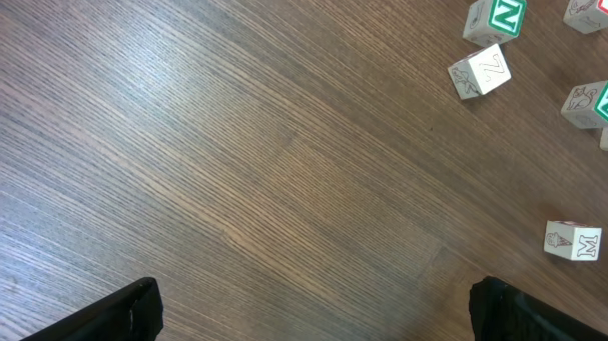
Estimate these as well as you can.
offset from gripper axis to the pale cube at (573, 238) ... 22.3 cm right; 9.9 cm down
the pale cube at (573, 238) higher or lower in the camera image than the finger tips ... higher
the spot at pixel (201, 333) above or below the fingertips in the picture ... below
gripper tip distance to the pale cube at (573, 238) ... 29.3 cm
